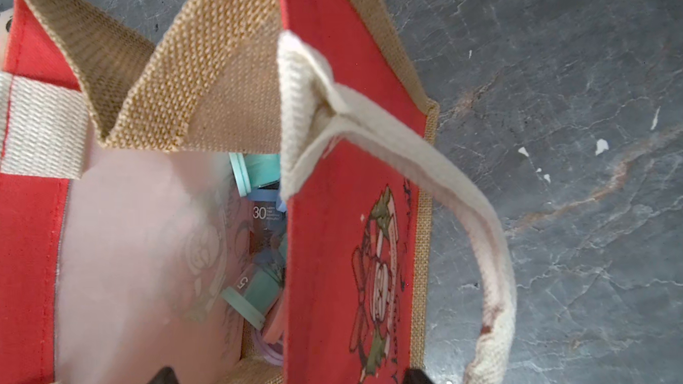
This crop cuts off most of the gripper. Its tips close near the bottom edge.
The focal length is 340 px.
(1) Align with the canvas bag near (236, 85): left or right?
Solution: left
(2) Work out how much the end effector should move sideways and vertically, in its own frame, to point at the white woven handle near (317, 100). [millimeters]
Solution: right 4 mm and up 70 mm
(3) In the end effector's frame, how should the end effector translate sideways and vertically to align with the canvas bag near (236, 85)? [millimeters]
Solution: left 24 mm and up 63 mm
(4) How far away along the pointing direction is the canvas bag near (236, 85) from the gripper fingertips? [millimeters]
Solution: approximately 69 mm
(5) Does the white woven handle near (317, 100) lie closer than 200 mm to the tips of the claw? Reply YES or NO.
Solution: YES
